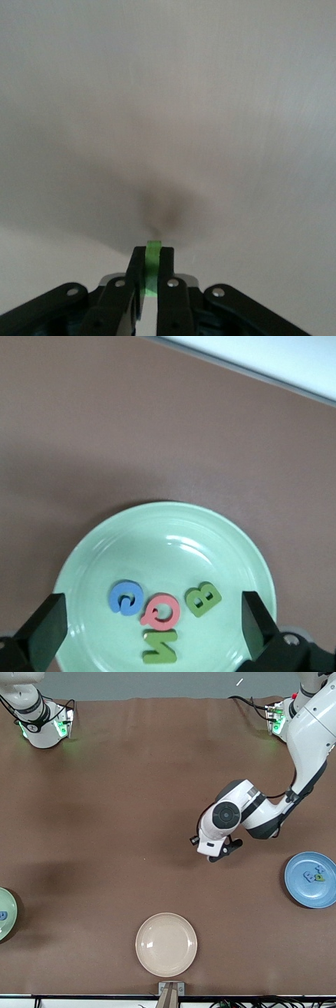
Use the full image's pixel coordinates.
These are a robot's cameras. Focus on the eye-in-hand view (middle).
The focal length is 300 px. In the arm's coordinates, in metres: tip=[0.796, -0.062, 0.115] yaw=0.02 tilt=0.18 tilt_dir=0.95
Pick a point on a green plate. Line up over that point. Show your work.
Green plate: pixel (164, 534)
Going straight down, the gripper lands at: (148, 557)
Offset right in the picture ≈ 0.015 m
Offset up in the picture ≈ 0.022 m
Picture right, in the arm's axes = (cos(yaw), sin(yaw)) = (cos(0.02), sin(0.02)) = (1.000, 0.020)
Picture up, in the arm's axes = (-sin(yaw), cos(yaw)) = (-0.020, 1.000)
Move = offset right × picture right + offset up × picture up = 0.015 × (1.000, 0.020) + 0.022 × (-0.020, 1.000) = (0.015, 0.022) m
New position = tip + move = (0.796, -0.062) + (0.015, 0.022) = (0.811, -0.040) m
Distance to move = √(0.015² + 0.022²) = 0.027 m
Lined up to begin with (within 0.02 m)? 0.027 ≥ 0.02, so no
